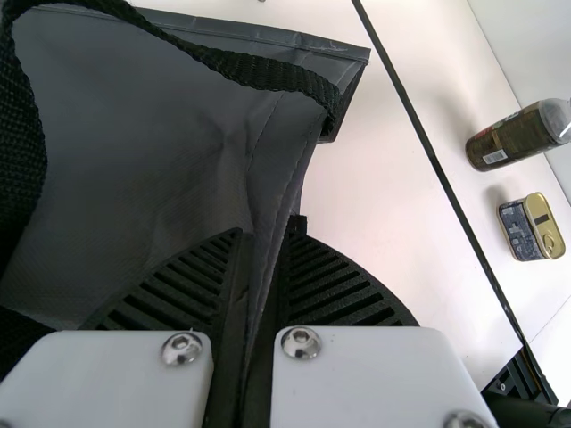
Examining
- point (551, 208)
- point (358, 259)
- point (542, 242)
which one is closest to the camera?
point (358, 259)

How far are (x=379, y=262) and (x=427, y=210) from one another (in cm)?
11.8

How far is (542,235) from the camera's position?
0.51 meters

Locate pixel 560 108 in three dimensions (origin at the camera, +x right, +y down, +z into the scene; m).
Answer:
(0.343, -0.125, 0.429)

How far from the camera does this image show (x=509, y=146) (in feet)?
1.58

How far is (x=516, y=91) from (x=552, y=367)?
486 mm

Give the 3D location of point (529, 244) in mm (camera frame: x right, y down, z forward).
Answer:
(363, 54, 512)

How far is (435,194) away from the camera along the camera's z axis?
49.2 cm

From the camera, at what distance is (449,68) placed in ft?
1.92

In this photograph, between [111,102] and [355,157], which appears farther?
[355,157]

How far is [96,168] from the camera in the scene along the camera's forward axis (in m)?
0.23

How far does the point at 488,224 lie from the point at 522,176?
0.15 meters

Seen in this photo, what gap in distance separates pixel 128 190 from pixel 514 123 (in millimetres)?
491

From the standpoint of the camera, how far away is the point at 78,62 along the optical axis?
241mm

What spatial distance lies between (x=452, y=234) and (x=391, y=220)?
4.43 inches

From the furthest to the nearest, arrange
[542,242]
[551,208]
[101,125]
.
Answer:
[551,208] > [542,242] > [101,125]

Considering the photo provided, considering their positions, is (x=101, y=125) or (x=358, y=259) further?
(x=358, y=259)

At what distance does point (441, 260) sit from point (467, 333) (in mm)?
100

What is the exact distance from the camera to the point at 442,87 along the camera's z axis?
0.56m

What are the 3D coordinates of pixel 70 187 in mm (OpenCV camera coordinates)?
(-135, -13, 217)

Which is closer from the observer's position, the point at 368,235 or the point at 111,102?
the point at 111,102

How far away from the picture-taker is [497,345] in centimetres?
47.3

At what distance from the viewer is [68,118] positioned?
0.23 m
